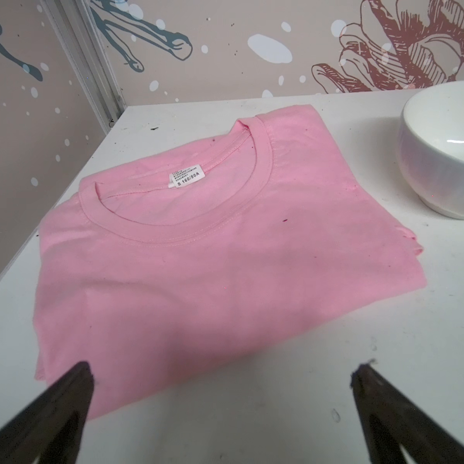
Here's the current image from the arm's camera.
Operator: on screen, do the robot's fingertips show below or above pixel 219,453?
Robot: above
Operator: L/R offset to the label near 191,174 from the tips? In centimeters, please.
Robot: left by 3.4
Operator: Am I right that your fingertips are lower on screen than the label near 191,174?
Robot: yes
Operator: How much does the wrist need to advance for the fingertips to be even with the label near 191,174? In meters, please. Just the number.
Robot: 0.190
